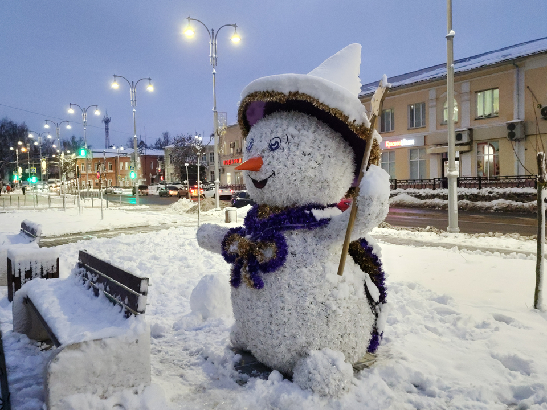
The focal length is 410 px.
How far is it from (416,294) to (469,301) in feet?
1.95

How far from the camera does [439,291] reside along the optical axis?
5.17 metres

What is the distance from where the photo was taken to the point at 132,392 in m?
2.71

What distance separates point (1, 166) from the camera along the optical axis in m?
63.3

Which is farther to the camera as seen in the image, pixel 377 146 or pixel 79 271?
pixel 79 271

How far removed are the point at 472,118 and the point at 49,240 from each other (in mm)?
22729

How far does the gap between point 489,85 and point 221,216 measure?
17267 mm

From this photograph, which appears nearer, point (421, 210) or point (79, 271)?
point (79, 271)

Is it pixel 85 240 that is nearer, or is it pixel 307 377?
pixel 307 377

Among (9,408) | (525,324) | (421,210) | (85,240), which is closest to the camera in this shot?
(9,408)

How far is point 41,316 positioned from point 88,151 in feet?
65.1

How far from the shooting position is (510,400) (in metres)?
2.82

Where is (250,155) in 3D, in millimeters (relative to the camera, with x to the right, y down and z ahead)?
(-190, -410, 3389)

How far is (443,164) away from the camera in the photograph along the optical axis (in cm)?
2525

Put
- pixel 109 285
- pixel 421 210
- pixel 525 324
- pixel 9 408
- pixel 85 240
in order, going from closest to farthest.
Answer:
pixel 9 408 < pixel 109 285 < pixel 525 324 < pixel 85 240 < pixel 421 210

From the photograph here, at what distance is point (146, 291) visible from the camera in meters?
2.80

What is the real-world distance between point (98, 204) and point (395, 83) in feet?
70.5

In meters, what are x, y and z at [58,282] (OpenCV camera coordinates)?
(-2.17, 0.78, 4.15)

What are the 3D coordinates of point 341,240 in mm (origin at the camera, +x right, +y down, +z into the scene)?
(489, 258, 2986)

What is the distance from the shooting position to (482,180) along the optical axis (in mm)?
22391

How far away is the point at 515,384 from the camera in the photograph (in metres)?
2.97

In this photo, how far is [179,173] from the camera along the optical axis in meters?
62.8

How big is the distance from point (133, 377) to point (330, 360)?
1328 mm
